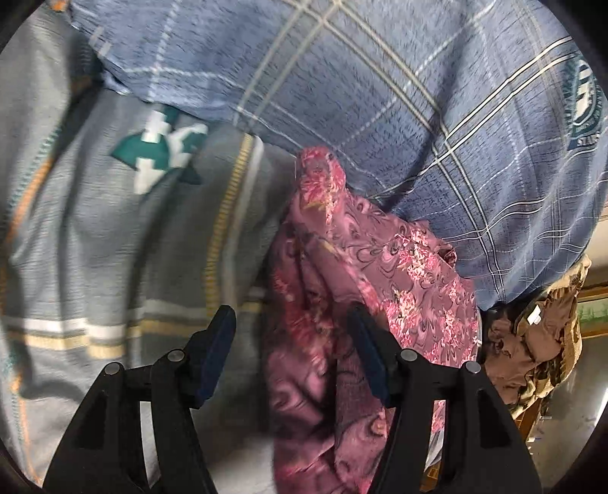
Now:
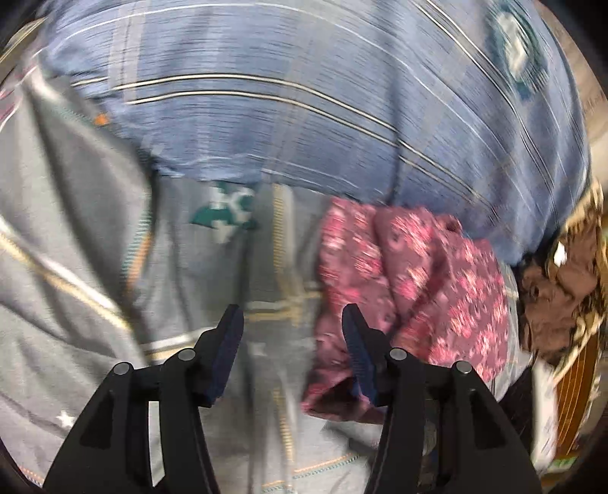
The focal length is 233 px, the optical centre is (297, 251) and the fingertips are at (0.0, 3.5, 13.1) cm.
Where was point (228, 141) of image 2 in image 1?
[197, 49]
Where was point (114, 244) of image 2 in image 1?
[6, 166]
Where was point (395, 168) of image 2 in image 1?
[418, 159]
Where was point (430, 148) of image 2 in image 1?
[466, 152]
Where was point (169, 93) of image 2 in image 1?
out of view
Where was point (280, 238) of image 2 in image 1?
[225, 208]
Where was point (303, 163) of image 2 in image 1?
[294, 111]
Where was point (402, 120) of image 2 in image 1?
[451, 100]
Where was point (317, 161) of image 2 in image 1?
[314, 113]
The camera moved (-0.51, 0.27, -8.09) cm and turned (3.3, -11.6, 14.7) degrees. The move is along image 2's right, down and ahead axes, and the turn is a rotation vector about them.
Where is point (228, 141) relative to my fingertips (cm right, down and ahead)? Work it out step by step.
Match in image 1: (197, 49)
Lens distortion: too large to triangulate
Depth by eye: about 16.6 cm
Right of the camera: about -5.5 cm
Down from the camera: about -8.8 cm
Offset = (right, down, depth) - fingertips = (-5.5, -8.8, 16.6) - (0.0, 3.5, 13.1) = (-5.5, -12.3, 3.5) cm
Between the fingers? no
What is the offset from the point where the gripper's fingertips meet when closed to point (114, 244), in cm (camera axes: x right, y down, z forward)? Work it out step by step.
Match in image 1: (6, 166)
Lens distortion: too large to triangulate
Depth by eye: about 15.4 cm
Right of the camera: about -15.7 cm
Down from the camera: about -0.6 cm
Offset = (right, down, depth) - fingertips = (-15.7, -0.6, 15.4) - (0.0, 3.5, 13.1) = (-15.7, -4.1, 2.3) cm
Between the fingers? no
